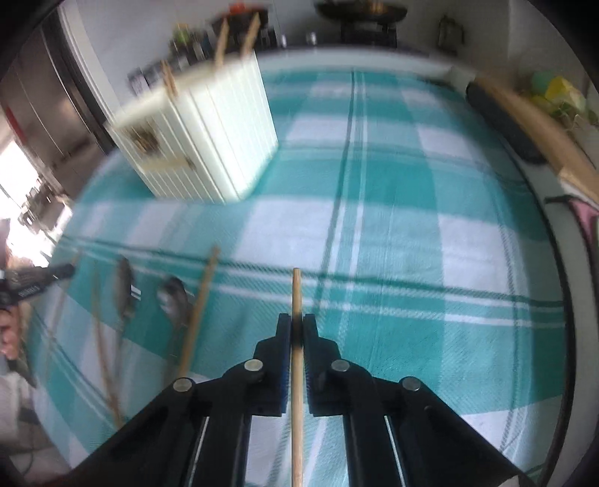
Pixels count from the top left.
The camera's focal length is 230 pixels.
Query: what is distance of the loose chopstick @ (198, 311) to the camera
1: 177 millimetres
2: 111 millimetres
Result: 1
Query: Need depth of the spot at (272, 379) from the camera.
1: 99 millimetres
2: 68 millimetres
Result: 2
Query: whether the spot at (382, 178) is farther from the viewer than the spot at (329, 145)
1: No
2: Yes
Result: 1
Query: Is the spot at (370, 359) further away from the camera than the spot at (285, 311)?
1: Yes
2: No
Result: 2
